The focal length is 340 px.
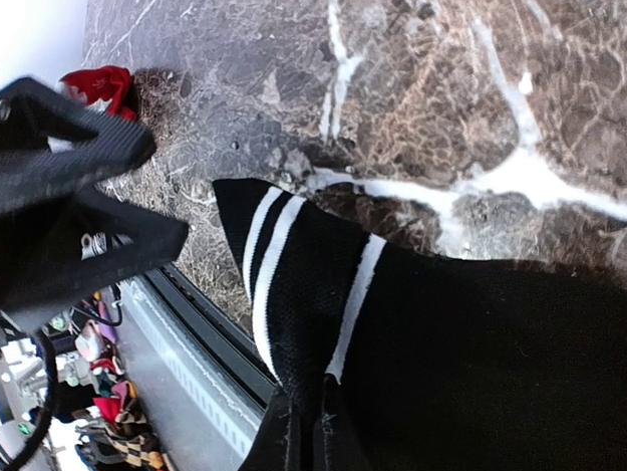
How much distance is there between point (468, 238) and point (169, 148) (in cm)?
20.0

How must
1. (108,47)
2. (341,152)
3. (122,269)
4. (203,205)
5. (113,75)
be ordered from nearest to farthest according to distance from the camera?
(122,269) < (341,152) < (203,205) < (113,75) < (108,47)

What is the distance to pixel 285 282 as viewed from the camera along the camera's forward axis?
0.084 m

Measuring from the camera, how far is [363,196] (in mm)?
112

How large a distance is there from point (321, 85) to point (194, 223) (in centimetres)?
12.7

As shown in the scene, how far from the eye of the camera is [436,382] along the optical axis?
0.283 feet

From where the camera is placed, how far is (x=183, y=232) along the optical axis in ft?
0.335

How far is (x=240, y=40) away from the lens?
5.61 inches

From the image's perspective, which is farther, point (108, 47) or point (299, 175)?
point (108, 47)

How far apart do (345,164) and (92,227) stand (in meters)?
0.104

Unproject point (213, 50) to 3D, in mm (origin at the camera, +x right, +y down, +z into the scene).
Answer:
(-53, -98, 160)

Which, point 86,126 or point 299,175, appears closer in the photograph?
point 86,126

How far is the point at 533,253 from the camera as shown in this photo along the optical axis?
0.076m

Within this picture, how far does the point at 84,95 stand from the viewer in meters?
0.243

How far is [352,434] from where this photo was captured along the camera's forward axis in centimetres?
7.5

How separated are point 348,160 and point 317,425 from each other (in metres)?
0.082

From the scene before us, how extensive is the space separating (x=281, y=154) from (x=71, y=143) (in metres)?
0.080

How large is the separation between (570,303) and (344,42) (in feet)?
0.338

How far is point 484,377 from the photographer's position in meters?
0.078

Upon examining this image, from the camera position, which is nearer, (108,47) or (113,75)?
(113,75)

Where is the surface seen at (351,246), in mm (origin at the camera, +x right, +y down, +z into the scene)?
(10, 3, 92)

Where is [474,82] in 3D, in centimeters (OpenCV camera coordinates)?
(4.3, -4.0, 7.8)

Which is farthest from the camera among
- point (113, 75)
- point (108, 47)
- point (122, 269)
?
point (108, 47)
